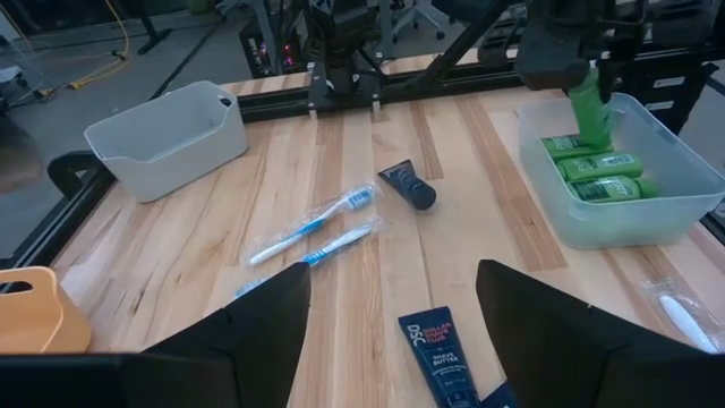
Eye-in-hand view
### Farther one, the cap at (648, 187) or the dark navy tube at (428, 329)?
the cap

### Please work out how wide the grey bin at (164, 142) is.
18.3 cm

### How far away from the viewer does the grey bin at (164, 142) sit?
60.1 cm

